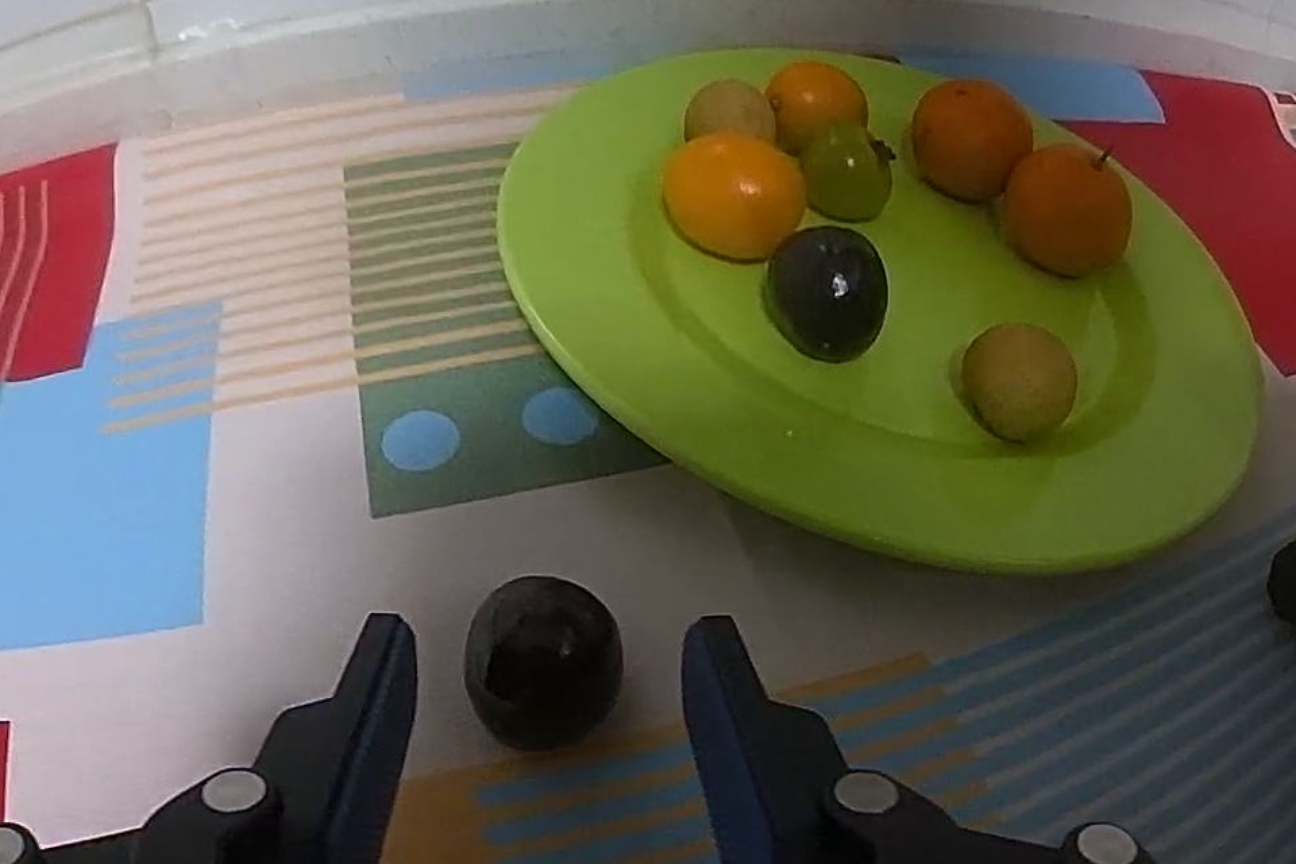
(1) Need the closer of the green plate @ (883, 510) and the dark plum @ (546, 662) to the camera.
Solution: The dark plum sits closer.
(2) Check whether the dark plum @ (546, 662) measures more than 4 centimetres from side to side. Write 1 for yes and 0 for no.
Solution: 0
